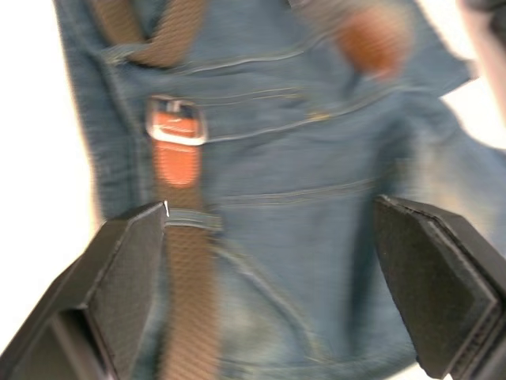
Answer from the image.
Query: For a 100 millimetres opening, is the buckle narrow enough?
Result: yes
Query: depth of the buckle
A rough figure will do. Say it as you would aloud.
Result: two hundred thirty-five millimetres
